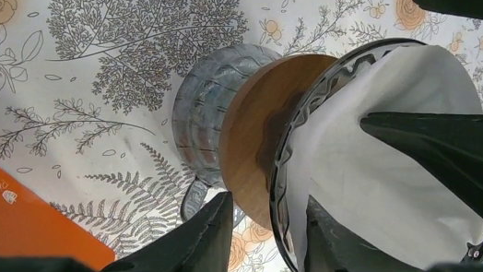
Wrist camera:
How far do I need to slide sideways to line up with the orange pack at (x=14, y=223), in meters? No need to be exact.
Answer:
0.14 meters to the left
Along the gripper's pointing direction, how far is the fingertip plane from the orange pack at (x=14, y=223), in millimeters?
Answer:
about 17 millimeters
